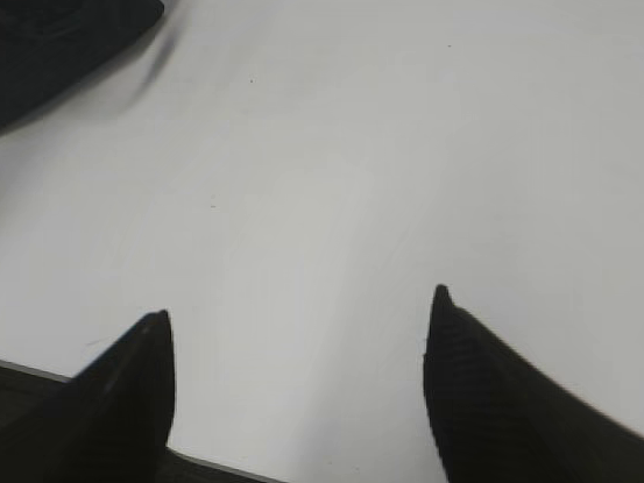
Estimate the true distance between the spot at pixel [620, 475] and the spot at pixel [536, 5].
0.575 m
Let me know how far beyond the spot at pixel [301, 404] the spot at pixel [151, 97] sits along the viewing direction.
0.150 m
What depth would a depth sensor at the camera report for the spot at pixel [499, 142]?
0.457 m
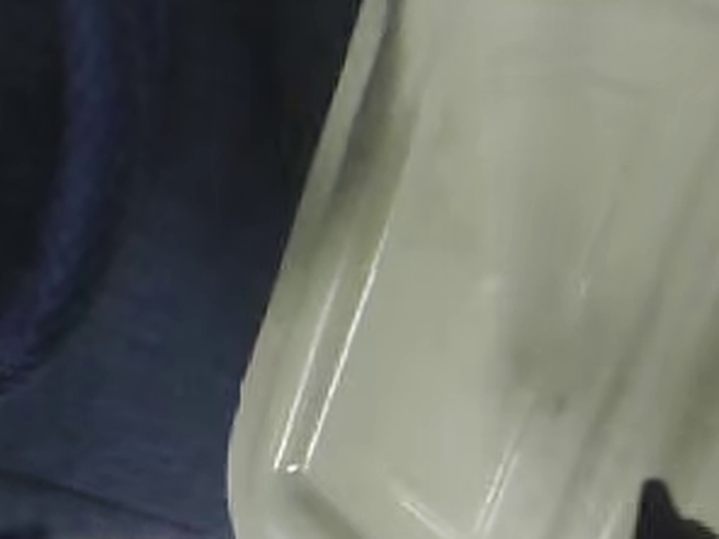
Estimate the true distance between the spot at pixel [100, 231] and the spot at pixel [69, 367].
0.109 m
What depth would a depth sensor at the camera report for the spot at pixel [666, 275]?
0.150 m
